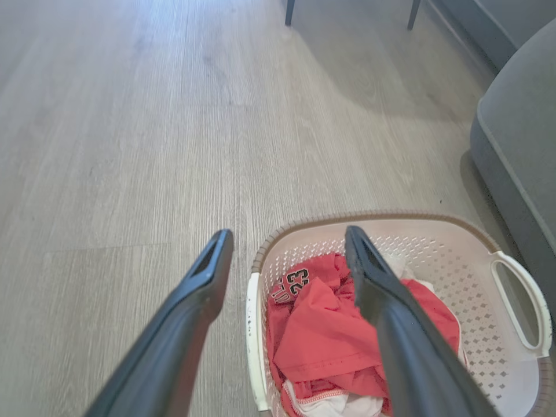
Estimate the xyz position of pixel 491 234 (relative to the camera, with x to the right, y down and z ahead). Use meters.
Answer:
(0.401, 0.049, 0.505)

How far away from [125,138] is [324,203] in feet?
1.350

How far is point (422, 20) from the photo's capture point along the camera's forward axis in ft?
2.899

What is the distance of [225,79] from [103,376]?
23.99 inches

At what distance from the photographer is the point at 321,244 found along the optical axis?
0.374 m

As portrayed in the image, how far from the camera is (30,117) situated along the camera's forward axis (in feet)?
1.932

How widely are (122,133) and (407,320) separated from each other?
643mm

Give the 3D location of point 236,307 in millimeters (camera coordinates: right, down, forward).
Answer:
(-60, 145, 423)

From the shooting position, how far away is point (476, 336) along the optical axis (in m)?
0.345

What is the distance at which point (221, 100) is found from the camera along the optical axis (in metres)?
0.640

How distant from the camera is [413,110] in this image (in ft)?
2.174

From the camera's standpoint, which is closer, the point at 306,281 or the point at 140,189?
the point at 306,281

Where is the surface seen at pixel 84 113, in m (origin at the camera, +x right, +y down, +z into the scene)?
(-0.401, -0.199, 0.600)

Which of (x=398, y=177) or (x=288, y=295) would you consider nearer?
(x=288, y=295)

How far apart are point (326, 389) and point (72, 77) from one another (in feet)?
2.604

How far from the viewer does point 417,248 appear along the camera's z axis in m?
0.398

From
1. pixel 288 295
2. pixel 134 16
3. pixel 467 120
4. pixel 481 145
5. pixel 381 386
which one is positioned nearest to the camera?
pixel 381 386

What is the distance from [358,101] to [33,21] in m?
0.879

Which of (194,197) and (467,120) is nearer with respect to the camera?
(194,197)

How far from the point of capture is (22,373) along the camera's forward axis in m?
0.369

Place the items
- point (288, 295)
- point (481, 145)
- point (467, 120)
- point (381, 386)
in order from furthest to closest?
point (467, 120) > point (481, 145) > point (288, 295) > point (381, 386)

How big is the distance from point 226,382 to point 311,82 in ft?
2.102

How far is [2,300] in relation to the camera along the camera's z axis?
0.420m
